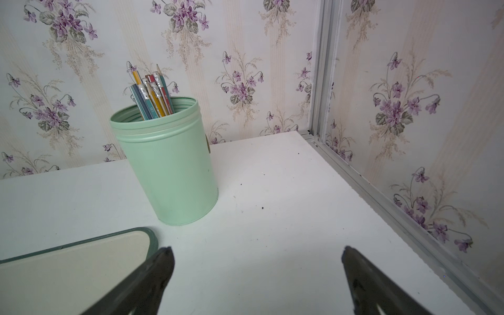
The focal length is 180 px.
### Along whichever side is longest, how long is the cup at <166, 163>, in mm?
153 mm

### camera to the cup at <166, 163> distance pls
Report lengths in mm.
223 mm

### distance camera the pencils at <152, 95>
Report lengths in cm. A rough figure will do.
23 cm

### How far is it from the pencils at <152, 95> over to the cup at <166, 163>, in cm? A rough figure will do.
9 cm

